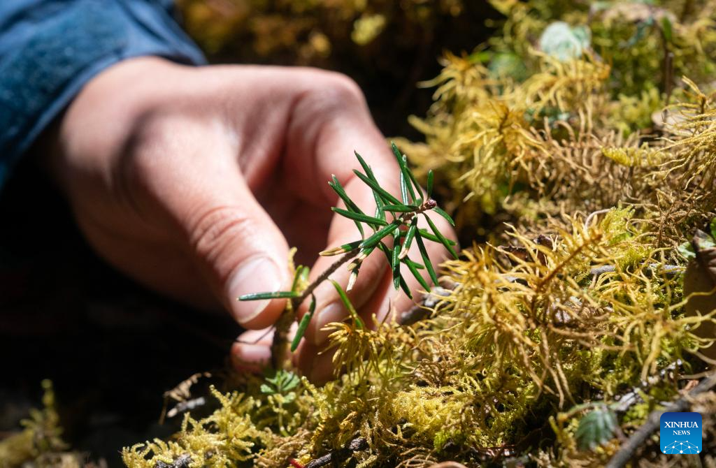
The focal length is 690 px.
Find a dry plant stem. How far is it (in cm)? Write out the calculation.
Location: (291, 313)
Edges: (270, 355), (356, 249)
Size in the image = sqrt((356 - 270)^2 + (355 - 249)^2) = 136 px
Physical size: about 5.1 cm
Depth = focal length * physical size / size in the image = 690 * 5.1 / 136 = 25.9 cm
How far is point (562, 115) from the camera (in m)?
0.293
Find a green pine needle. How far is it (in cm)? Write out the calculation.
Location: (270, 295)
Edges: (238, 297), (300, 293)
Size in the image = sqrt((300 - 238)^2 + (297 - 293)^2) = 62 px
Physical size: about 2.0 cm
Depth = focal length * physical size / size in the image = 690 * 2.0 / 62 = 22.3 cm
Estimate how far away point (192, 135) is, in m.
0.338
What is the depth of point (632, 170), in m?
0.263
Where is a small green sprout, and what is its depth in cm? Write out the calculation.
Location: (374, 237)
Edges: (277, 334), (431, 188)
Size in the image = sqrt((431 - 277)^2 + (334 - 188)^2) = 212 px
Physical size: about 6.5 cm
Depth = focal length * physical size / size in the image = 690 * 6.5 / 212 = 21.2 cm
